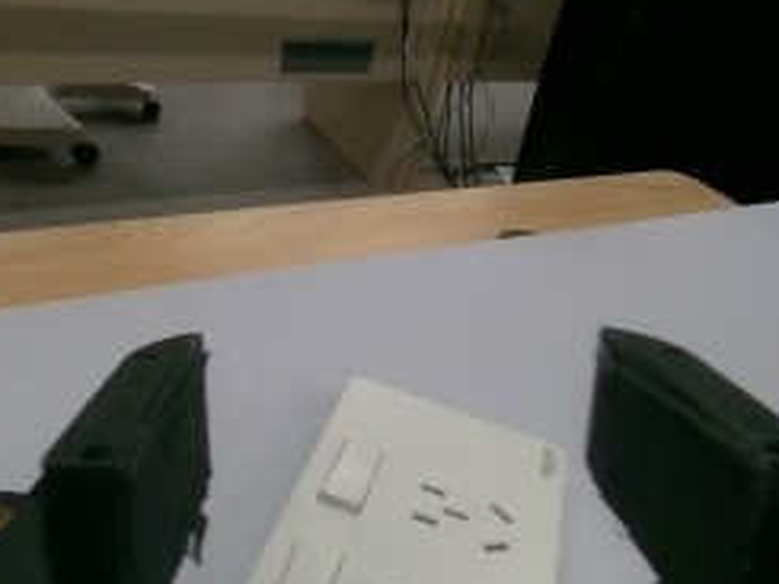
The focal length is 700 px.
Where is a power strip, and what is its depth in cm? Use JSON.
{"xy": [403, 566], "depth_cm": 20.3}
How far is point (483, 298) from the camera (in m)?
0.364
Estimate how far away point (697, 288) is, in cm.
41.0
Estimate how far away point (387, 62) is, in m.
1.468
